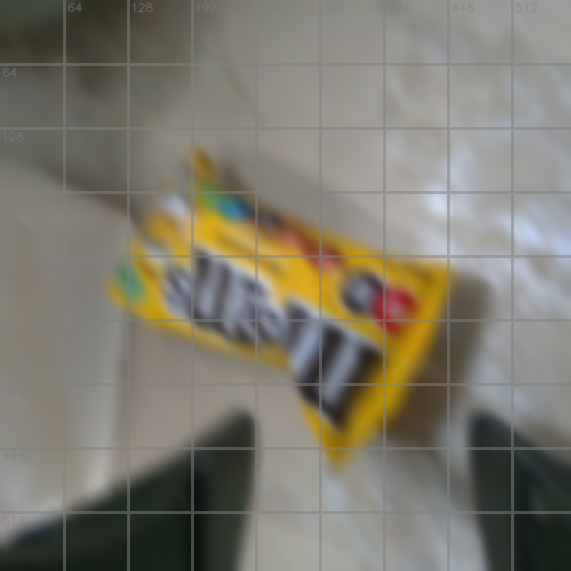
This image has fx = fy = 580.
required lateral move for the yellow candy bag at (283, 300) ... Left.
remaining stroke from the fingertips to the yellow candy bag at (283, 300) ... 3 centimeters.
